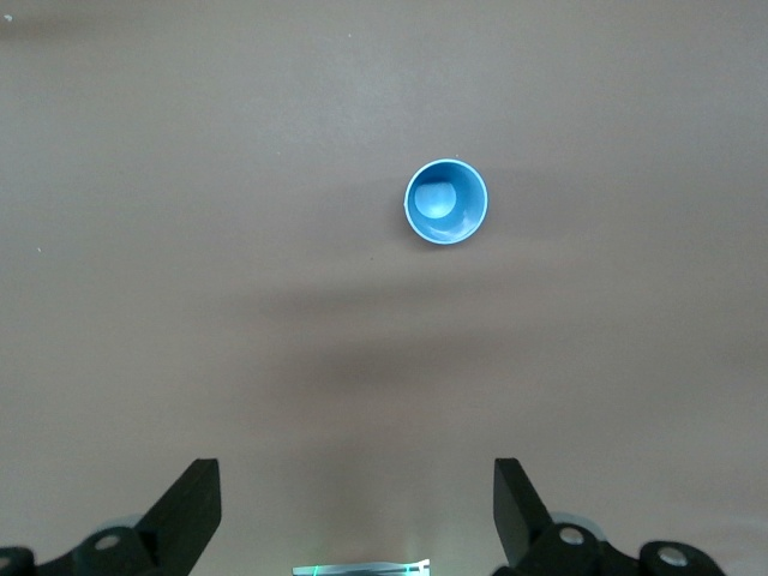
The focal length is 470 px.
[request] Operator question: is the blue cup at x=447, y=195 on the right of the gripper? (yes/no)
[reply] yes
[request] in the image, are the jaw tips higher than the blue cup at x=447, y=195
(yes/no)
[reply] no
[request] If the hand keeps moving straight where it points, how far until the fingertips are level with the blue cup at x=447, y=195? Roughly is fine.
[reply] 38 cm
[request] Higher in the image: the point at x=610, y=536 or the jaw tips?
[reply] the jaw tips
